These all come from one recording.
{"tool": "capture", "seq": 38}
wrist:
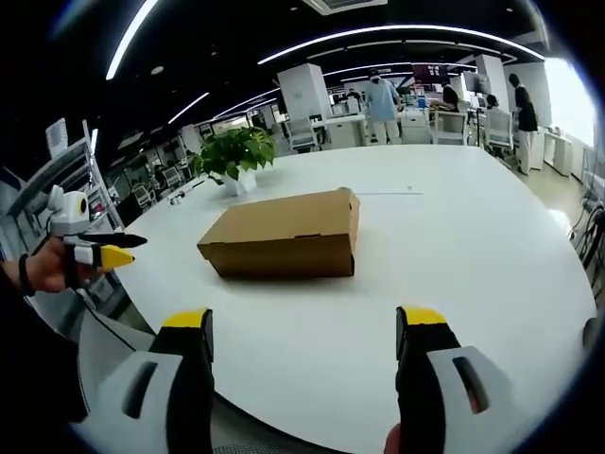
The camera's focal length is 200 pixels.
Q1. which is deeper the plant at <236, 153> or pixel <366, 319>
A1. The plant at <236, 153>

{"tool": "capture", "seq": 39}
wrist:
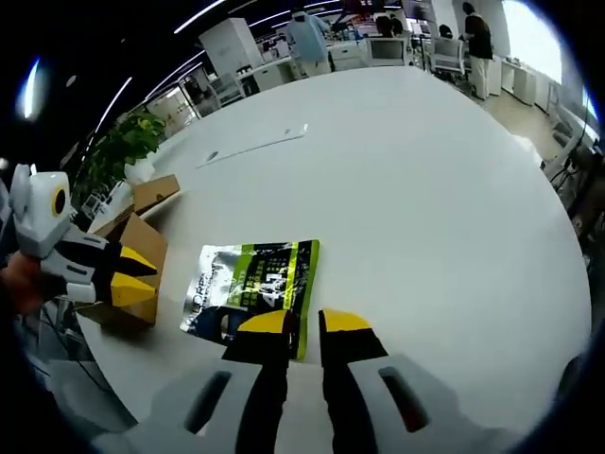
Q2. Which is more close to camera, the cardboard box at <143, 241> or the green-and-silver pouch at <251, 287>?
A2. The green-and-silver pouch

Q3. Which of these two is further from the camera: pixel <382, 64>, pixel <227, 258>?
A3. Pixel <382, 64>

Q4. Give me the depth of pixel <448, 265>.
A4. 0.147 m

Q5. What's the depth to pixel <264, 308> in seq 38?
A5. 0.309 m

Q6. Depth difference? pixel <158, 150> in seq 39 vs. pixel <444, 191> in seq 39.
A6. 0.747 m

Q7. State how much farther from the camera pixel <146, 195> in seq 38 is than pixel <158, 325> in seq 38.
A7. 4.208 m

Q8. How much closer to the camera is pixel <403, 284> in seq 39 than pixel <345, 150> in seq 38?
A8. 0.884 m

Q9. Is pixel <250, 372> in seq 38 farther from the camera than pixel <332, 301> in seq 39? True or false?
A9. True

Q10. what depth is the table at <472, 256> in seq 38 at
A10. 0.261 m

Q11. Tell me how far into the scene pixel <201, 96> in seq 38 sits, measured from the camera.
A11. 4.219 m

